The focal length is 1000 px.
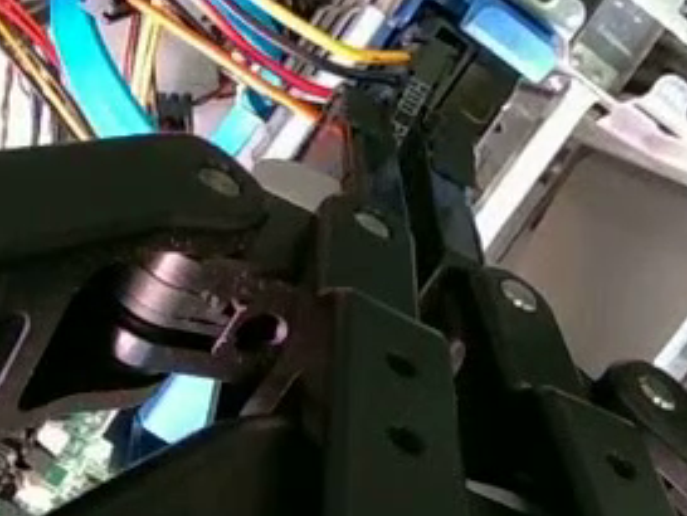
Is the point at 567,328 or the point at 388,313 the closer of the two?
the point at 388,313

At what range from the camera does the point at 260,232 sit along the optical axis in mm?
114

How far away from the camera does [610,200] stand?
0.288m

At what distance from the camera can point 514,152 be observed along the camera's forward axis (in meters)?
0.191

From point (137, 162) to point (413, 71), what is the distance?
0.080 metres

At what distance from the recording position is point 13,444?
33.1 cm

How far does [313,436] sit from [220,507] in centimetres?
1.2

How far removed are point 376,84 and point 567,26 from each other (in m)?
0.036

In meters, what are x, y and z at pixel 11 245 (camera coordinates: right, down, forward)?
(-0.029, -0.001, 0.085)

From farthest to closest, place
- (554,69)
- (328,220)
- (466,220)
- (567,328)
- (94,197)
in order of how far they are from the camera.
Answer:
(567,328) > (554,69) > (466,220) > (328,220) > (94,197)

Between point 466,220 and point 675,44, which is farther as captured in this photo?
point 675,44

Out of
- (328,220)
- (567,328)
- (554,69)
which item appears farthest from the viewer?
(567,328)

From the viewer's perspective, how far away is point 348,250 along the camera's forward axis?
113 millimetres

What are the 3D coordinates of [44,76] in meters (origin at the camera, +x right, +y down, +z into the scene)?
(-0.075, -0.046, 0.249)

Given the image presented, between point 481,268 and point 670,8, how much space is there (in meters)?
0.069

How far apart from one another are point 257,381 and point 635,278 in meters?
0.152

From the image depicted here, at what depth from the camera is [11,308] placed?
8.9 cm

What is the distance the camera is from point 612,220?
279 millimetres

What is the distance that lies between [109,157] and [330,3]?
18.4 cm

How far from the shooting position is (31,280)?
0.291ft

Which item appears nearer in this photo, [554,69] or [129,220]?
[129,220]

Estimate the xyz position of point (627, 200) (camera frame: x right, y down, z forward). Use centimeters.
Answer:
(7.9, -1.6, 27.7)

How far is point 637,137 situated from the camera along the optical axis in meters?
0.216
